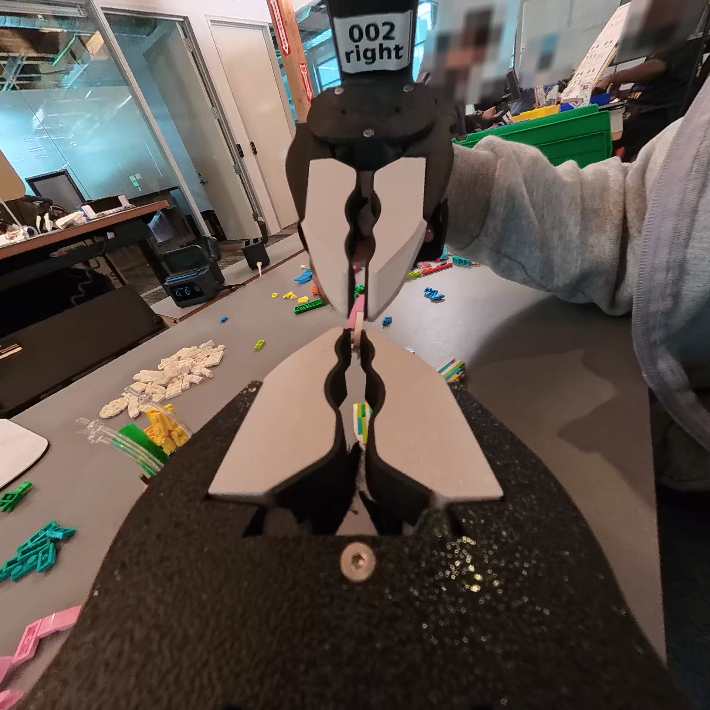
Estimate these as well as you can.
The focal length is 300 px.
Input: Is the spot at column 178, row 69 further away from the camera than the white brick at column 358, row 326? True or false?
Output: True
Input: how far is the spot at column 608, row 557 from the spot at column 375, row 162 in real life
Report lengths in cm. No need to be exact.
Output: Best guess: 23 cm.
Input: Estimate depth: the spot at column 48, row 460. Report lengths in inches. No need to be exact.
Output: Estimated at 11 in.
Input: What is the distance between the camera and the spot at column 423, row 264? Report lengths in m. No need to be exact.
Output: About 0.46 m.
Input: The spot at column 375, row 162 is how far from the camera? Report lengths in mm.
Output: The spot at column 375, row 162 sits about 172 mm away.
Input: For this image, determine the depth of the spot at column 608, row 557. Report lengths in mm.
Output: Somewhere near 135 mm.
